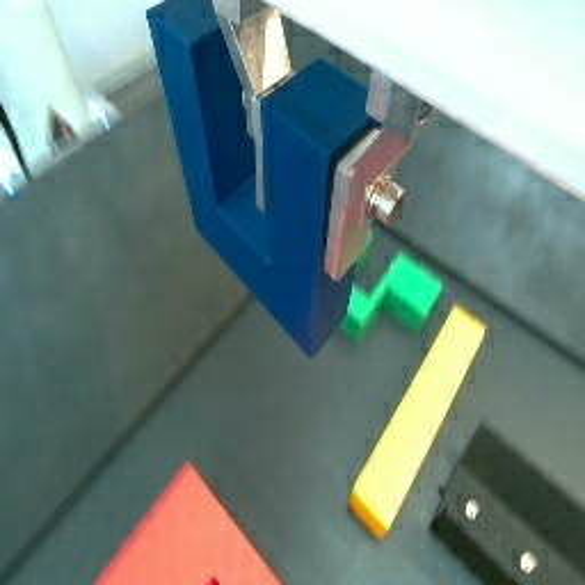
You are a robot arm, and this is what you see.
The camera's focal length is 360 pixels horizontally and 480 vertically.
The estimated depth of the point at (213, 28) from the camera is 154 mm.
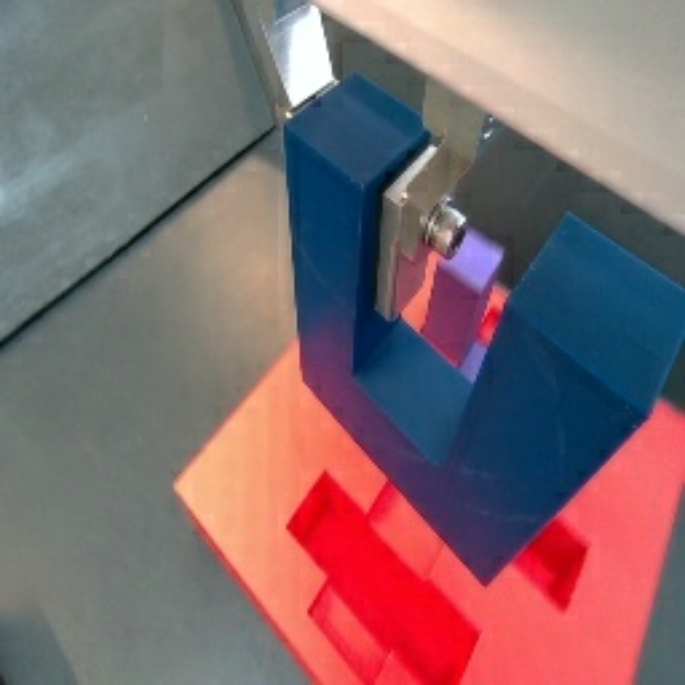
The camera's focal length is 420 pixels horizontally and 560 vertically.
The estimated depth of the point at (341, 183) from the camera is 115 mm.
